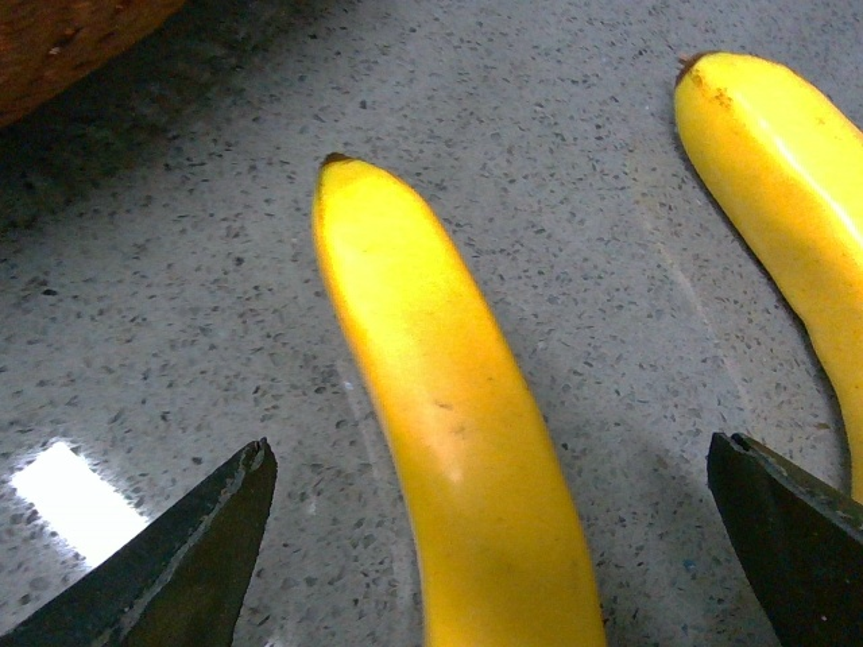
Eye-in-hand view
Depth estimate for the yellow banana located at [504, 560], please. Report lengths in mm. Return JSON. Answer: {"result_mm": 97}
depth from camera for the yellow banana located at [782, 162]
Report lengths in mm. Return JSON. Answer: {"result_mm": 155}
